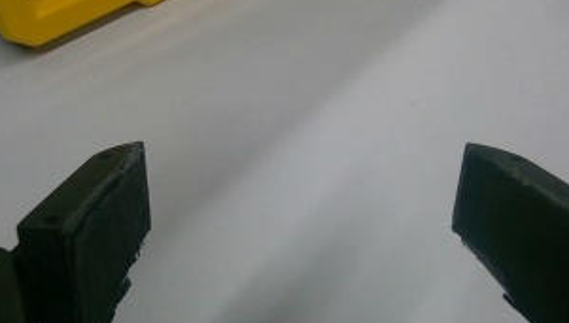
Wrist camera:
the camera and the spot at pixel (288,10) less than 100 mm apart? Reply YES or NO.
NO
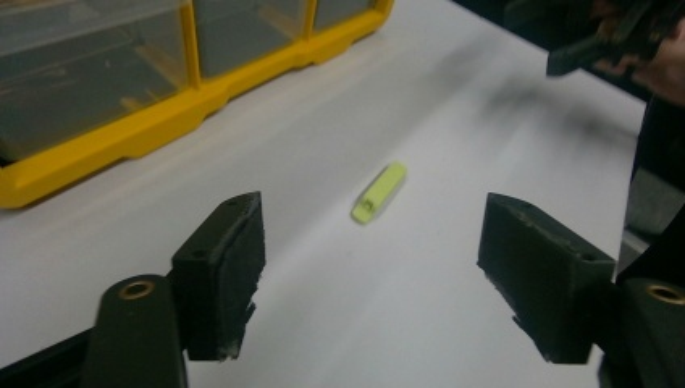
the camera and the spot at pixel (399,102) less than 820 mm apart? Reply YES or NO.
YES
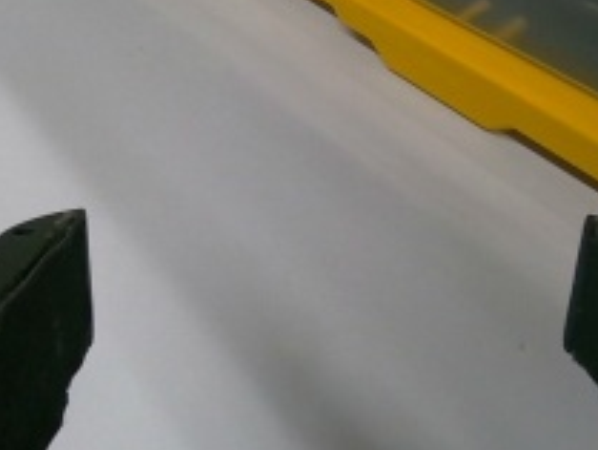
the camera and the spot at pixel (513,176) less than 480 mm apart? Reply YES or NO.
YES
